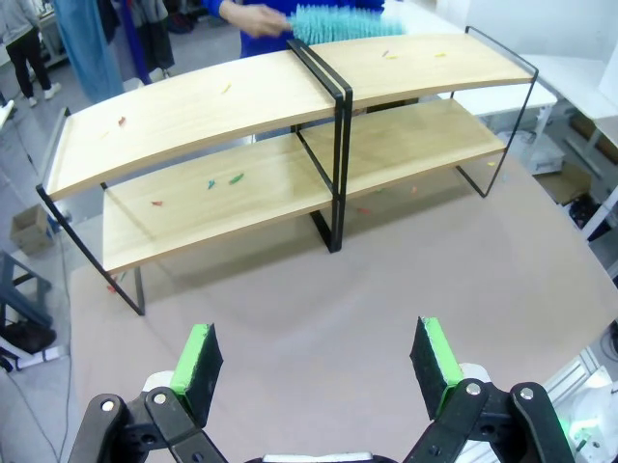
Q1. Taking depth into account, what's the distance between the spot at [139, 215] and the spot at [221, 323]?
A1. 24.7 cm

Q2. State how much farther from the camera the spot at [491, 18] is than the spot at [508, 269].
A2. 90.5 cm

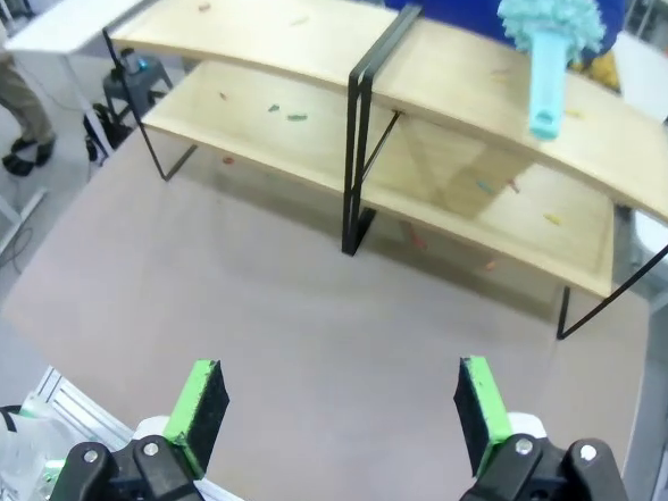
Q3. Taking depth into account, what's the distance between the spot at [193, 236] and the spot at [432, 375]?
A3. 48.3 cm

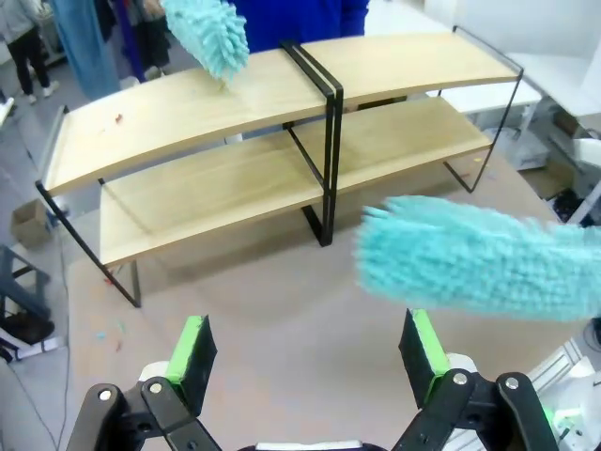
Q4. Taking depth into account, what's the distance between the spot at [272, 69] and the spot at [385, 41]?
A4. 23.8 cm

